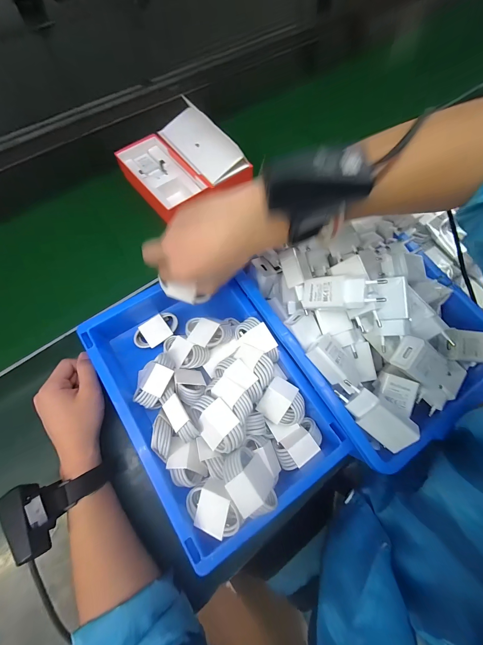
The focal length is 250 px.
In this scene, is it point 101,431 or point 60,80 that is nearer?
point 101,431

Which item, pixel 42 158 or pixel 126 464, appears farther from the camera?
pixel 42 158

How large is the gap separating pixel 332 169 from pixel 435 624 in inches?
10.77

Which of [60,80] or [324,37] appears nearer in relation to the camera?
[60,80]

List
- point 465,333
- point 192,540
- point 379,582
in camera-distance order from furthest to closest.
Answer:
point 465,333, point 192,540, point 379,582

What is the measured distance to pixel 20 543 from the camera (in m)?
0.246

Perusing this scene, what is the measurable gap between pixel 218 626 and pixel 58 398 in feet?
2.409

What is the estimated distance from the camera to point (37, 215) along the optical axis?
52.2 cm

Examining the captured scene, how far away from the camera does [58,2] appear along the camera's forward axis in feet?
2.718

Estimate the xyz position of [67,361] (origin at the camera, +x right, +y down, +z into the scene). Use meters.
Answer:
(-0.226, 0.050, 0.323)

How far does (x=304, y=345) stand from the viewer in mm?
302

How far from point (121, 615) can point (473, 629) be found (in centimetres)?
28.5

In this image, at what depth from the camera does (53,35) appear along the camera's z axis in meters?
0.870

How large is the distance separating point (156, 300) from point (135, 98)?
1.783ft

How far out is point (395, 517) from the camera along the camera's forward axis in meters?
0.226

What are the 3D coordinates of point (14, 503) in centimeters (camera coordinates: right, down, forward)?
(-23.4, 18.7, 25.8)

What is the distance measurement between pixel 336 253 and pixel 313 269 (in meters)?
0.033

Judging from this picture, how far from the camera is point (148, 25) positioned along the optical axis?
91.4cm

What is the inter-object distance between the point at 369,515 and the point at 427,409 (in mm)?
132

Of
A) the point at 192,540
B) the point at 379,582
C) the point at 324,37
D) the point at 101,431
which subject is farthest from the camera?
the point at 324,37

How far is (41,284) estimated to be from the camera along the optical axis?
53.6cm

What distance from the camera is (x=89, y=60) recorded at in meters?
0.943

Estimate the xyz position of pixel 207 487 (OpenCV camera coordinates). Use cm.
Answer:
(-3.7, 18.2, 27.6)
